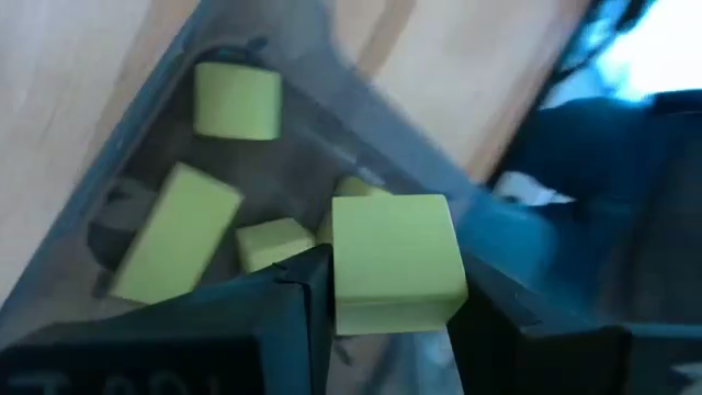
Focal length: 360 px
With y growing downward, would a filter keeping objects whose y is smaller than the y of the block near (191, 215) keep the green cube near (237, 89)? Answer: yes
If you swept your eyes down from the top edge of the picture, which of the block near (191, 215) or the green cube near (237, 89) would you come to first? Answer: the green cube
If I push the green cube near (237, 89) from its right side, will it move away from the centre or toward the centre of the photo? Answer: away from the centre
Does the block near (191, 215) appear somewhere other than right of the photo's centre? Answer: yes
